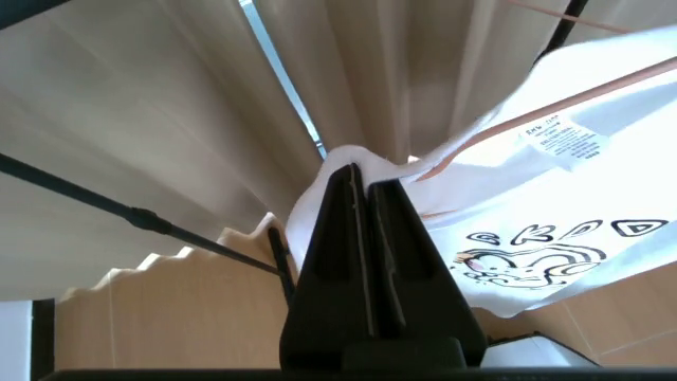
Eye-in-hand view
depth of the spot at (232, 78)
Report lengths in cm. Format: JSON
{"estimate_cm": 65.4}

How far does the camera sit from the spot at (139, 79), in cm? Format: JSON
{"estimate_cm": 57.7}

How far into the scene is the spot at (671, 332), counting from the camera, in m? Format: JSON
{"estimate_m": 1.020}

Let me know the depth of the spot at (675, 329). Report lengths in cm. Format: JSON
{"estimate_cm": 102.0}

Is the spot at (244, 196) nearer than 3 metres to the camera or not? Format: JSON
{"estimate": true}

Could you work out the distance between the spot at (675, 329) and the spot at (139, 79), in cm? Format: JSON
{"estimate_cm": 153.9}

